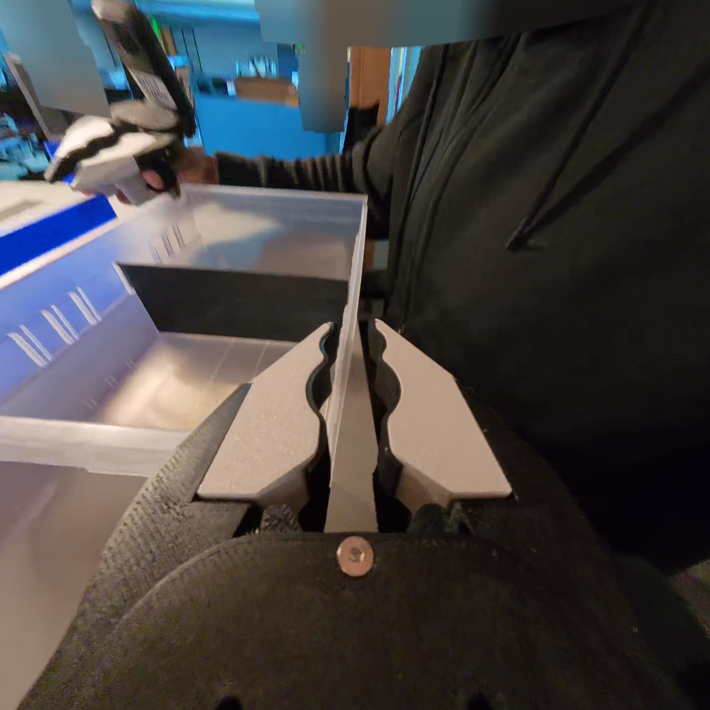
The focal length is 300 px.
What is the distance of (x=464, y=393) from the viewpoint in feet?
0.30

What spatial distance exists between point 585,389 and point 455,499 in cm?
15.3

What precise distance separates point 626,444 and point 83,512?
1.055 feet

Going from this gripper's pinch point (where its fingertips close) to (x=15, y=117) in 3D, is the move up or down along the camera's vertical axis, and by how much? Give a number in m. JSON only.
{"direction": "up", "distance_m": 1.363}

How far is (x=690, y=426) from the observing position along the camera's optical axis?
0.15 meters

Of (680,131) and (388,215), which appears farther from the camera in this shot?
(388,215)

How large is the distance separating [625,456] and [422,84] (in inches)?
14.45

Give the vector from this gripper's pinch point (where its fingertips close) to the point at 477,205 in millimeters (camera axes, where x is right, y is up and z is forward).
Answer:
(84, 87, 52)

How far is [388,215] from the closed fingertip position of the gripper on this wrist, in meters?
0.36

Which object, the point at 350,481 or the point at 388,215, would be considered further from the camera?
the point at 388,215

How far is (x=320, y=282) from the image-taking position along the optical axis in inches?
9.30

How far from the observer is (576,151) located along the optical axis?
150mm

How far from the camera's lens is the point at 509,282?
18.6cm

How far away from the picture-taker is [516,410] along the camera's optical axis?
20.3 centimetres

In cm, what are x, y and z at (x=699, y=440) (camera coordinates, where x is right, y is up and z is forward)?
(17.4, -4.3, 15.0)

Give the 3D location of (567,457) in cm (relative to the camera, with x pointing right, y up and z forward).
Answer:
(13.8, -6.6, 19.3)

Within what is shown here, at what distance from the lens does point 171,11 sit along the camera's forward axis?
174.13 inches

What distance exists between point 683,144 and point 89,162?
0.43m

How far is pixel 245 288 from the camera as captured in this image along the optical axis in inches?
9.80

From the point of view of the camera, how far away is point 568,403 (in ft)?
0.58

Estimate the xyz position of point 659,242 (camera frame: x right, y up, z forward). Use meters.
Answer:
(0.134, 0.049, 0.131)

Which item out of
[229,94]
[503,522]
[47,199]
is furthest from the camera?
[229,94]

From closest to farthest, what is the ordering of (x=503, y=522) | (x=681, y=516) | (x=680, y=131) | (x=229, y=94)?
(x=503, y=522) < (x=680, y=131) < (x=681, y=516) < (x=229, y=94)

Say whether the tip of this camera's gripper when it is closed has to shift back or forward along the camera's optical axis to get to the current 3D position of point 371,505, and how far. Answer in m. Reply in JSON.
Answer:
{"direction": "forward", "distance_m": 0.038}

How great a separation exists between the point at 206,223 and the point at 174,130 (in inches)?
4.05

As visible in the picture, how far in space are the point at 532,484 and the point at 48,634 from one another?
0.734ft

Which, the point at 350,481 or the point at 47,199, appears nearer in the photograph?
the point at 350,481
